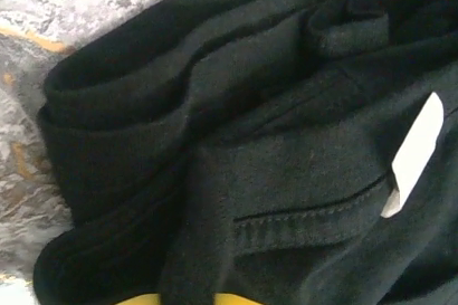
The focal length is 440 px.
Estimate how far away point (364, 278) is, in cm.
14.3
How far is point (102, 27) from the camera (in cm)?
9.9
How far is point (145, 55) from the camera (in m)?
0.101
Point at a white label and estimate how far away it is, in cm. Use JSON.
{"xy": [413, 155], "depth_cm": 11.1}
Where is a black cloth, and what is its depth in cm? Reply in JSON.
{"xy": [225, 133], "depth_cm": 10.1}
